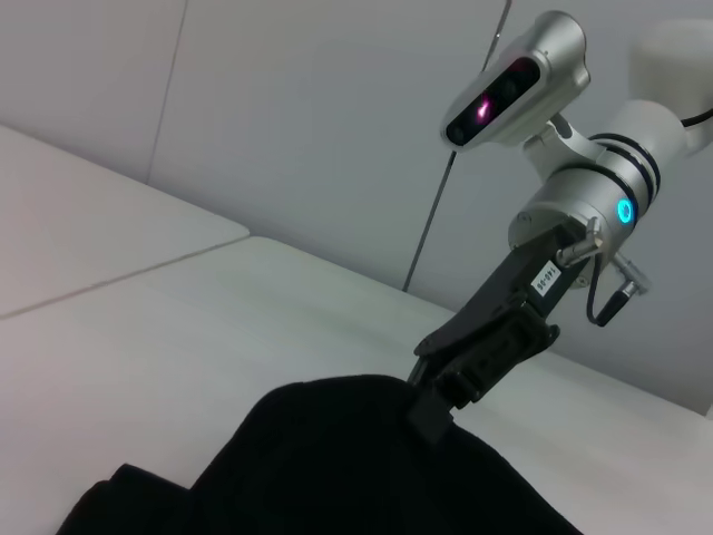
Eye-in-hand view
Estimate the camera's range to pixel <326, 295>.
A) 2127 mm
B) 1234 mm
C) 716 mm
C
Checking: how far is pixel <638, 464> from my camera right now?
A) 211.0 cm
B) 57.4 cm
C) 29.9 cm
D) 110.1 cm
B
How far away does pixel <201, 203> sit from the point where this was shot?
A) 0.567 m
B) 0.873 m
B
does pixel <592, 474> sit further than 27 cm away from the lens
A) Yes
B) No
A
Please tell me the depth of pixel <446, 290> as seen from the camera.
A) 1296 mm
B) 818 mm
B
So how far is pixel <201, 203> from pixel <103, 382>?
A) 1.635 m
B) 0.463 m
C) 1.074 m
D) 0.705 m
B
